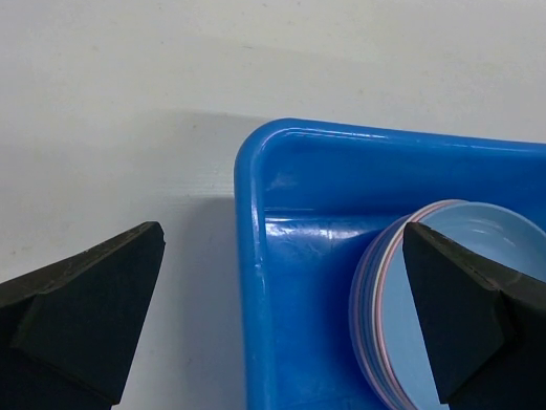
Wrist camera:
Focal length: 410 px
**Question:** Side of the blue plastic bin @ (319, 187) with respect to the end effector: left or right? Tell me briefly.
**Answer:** From what I can see, right.

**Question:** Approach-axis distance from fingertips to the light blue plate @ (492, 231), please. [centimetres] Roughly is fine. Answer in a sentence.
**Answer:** I'd say 13 cm.

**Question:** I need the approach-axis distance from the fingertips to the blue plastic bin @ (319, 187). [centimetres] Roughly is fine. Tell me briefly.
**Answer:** 14 cm in the pointing direction.

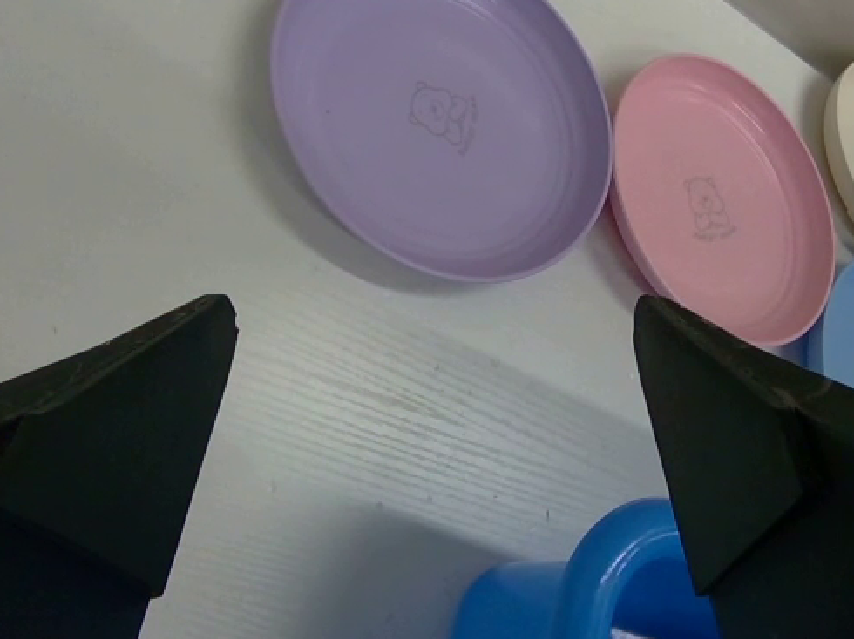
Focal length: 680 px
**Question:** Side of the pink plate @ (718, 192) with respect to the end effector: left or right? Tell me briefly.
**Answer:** From what I can see, right.

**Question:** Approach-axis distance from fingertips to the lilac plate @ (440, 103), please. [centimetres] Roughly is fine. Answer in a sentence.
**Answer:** I'd say 21 cm.

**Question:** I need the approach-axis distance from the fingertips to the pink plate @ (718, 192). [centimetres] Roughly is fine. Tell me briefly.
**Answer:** 23 cm in the pointing direction.

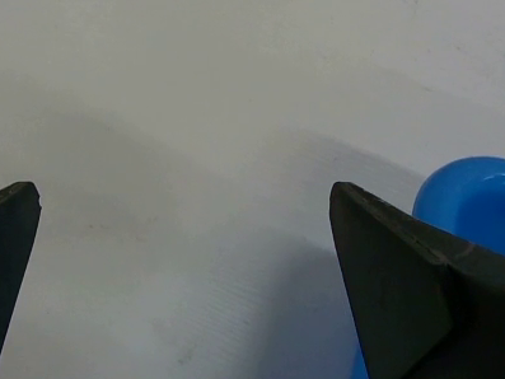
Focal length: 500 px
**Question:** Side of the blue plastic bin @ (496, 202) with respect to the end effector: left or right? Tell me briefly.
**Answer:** From what I can see, right.

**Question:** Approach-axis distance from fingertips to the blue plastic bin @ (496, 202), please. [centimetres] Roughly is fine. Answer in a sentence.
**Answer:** I'd say 4 cm.

